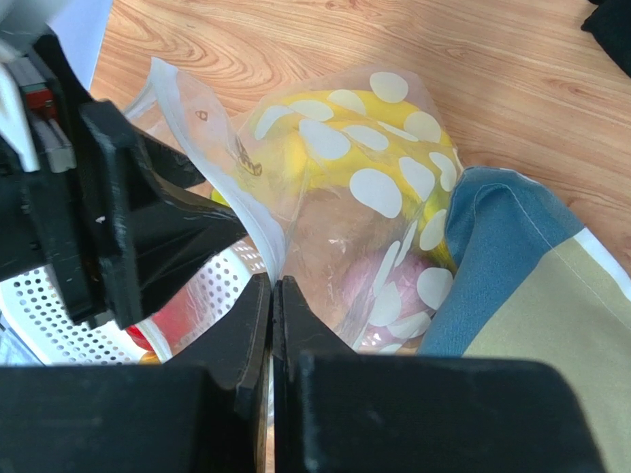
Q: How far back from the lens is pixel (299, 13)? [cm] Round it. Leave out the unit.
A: 40
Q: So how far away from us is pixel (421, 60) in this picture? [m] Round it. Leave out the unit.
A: 0.36
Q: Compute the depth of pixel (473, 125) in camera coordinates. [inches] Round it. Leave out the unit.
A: 14
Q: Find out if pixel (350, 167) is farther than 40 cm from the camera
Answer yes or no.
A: No
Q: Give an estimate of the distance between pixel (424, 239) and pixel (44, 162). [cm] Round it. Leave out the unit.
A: 22
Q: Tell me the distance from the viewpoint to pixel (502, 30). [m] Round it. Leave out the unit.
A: 0.33
